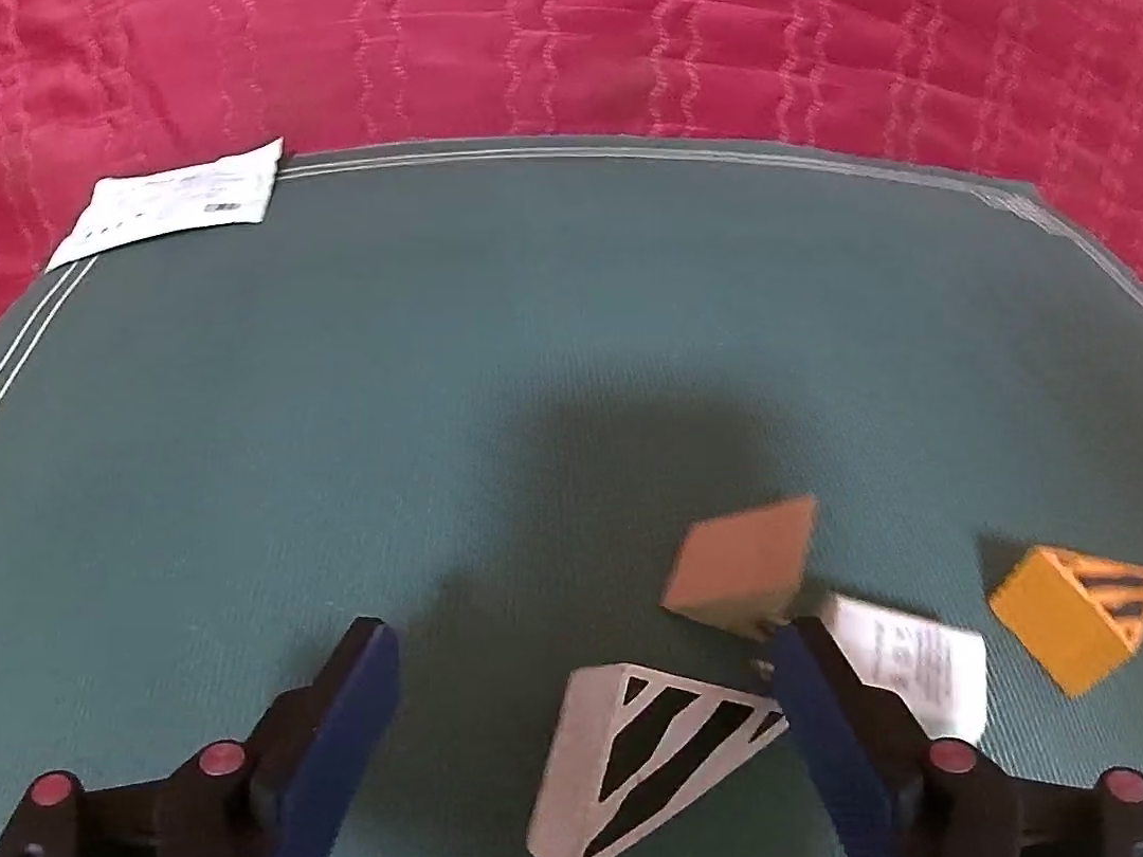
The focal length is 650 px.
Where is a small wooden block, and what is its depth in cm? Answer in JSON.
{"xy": [742, 562], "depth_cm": 15.8}
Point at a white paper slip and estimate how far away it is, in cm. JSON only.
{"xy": [170, 213], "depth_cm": 30.4}
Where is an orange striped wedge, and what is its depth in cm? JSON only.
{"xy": [1081, 609], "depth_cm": 13.6}
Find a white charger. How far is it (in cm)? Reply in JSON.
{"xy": [911, 657], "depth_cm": 13.1}
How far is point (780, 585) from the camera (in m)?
0.145
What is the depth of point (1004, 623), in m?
0.163
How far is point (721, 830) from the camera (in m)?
0.124
